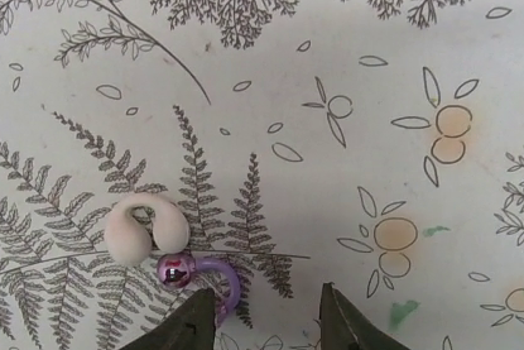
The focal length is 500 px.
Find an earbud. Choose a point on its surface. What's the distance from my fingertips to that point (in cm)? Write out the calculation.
Where the fingertips would meet: at (267, 302), depth ≈ 14.9 cm
Earbud: at (126, 239), depth ≈ 15.9 cm
Forward = object depth − fingertip depth = 15.9 − 14.9 = 1.0 cm
Right of the fingertips ≈ -4.5 cm
Down from the fingertips ≈ -1.9 cm
Straight-line distance = √(forward² + right² + down²) = √(1.0² + (-4.5)² + (-1.9)²) = 5.0 cm
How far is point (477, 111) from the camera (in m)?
0.134
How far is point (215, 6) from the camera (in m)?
0.140
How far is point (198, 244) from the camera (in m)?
0.168
